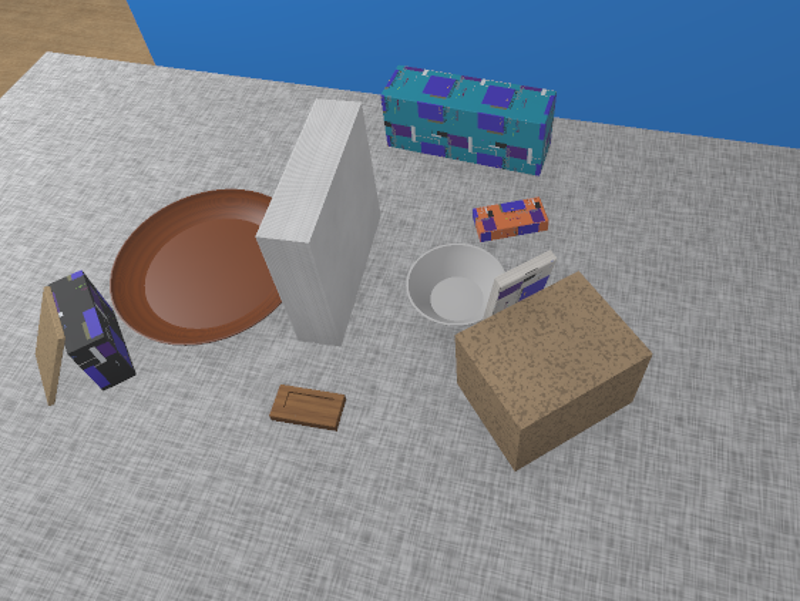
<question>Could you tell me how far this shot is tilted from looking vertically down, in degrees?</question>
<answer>around 34°</answer>
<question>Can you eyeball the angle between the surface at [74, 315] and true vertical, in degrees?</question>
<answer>around 90°</answer>
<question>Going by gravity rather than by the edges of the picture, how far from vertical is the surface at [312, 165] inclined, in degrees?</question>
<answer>around 90°</answer>
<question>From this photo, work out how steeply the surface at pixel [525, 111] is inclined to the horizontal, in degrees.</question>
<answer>around 0°</answer>
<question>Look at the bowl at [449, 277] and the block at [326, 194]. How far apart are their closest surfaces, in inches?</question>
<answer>around 2 inches</answer>
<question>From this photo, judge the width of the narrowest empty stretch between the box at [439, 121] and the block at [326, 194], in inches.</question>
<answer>around 4 inches</answer>
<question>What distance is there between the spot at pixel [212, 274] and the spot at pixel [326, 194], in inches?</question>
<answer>around 9 inches</answer>
